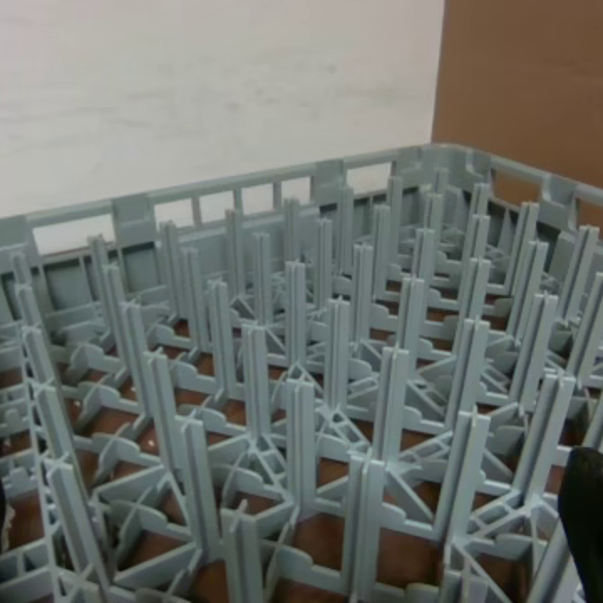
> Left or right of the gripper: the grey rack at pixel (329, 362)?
right
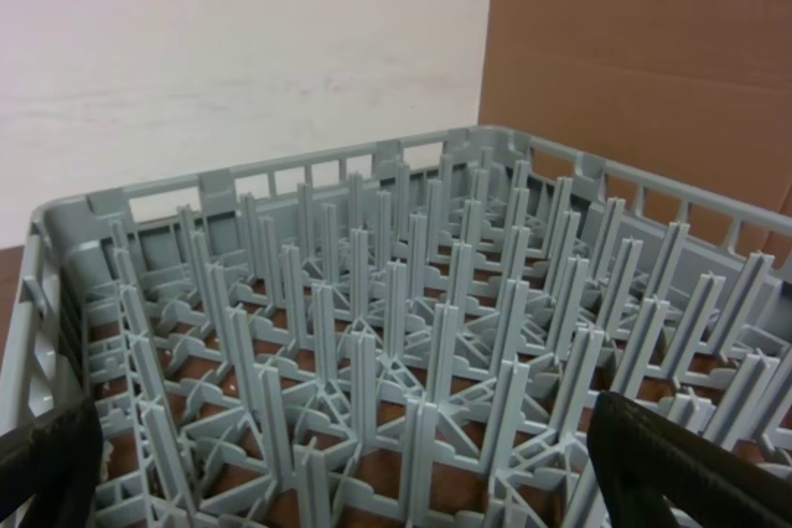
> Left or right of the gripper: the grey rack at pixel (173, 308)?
left
